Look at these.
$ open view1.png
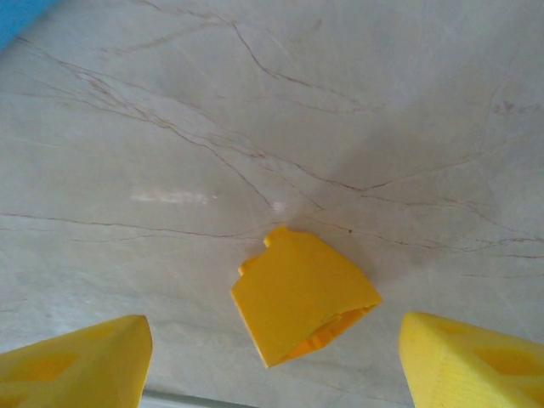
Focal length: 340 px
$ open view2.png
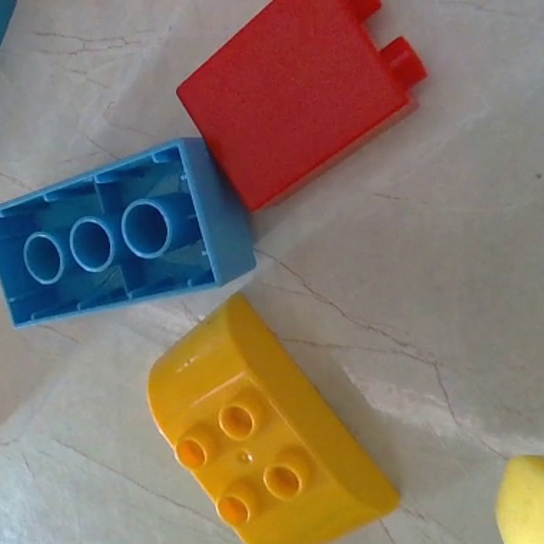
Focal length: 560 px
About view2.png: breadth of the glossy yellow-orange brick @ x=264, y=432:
4 cm.
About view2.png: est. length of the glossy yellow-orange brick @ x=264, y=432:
6 cm.
